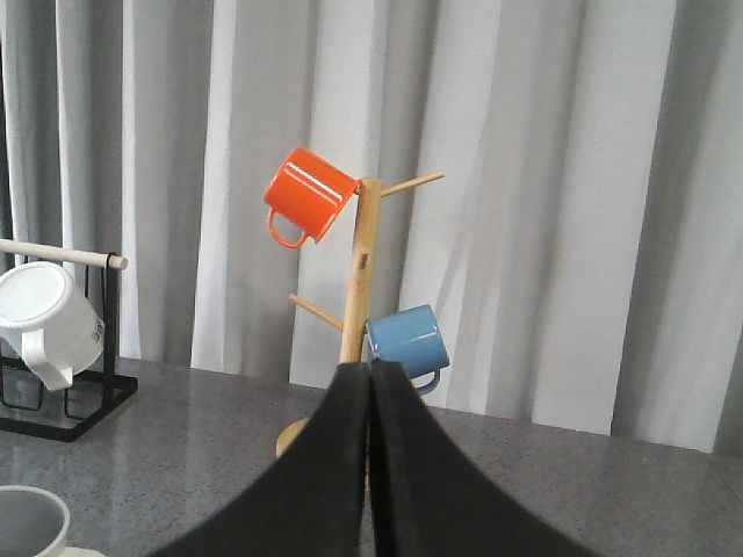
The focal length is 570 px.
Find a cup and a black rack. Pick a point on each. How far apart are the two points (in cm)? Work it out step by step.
Cup: pixel (308, 192), depth ≈ 52.6 cm
Black rack: pixel (48, 418), depth ≈ 60.0 cm
Gap in the image plane ≈ 35.8 cm
Depth gap = 60.0 − 52.6 = 7.4 cm
Distance = √(gap in the image plane² + depth gap²) = √(35.8² + 7.4²) = 36.6 cm
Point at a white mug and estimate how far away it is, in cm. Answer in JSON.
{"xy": [50, 324], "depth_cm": 53.2}
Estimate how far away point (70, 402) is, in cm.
63.9
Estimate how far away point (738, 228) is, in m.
0.627
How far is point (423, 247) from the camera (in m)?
0.696
